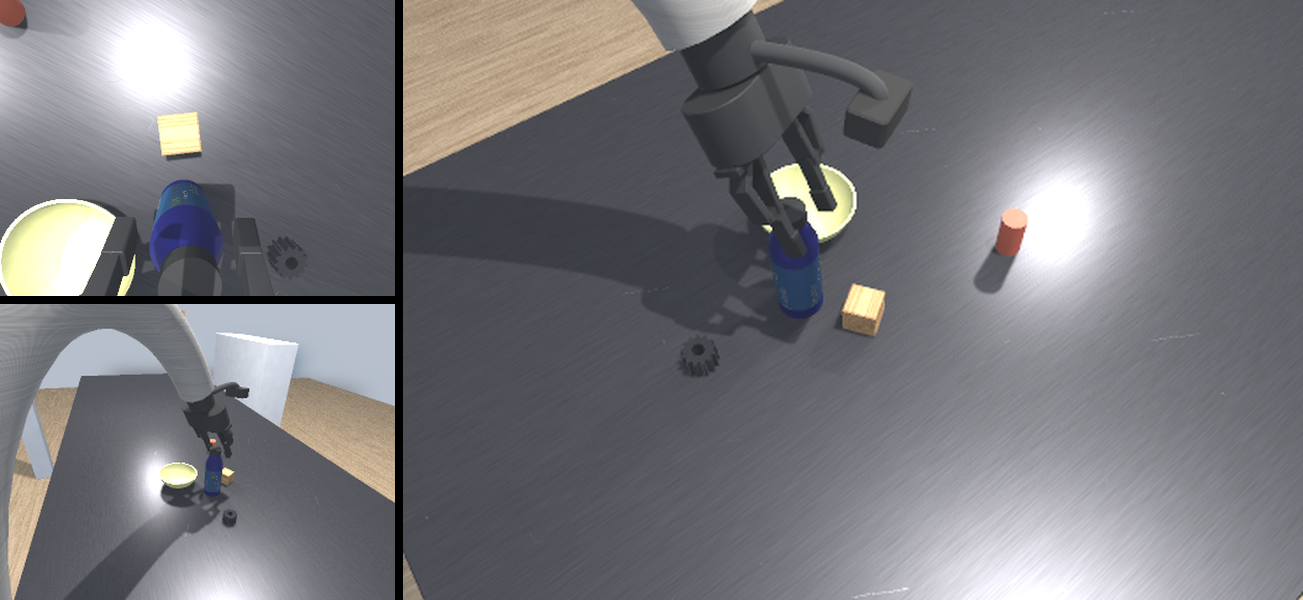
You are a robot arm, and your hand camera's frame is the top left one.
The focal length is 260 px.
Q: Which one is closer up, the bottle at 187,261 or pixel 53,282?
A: The bottle at 187,261
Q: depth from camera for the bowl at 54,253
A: 25.0 cm
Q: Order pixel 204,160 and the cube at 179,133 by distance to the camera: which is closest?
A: The cube at 179,133
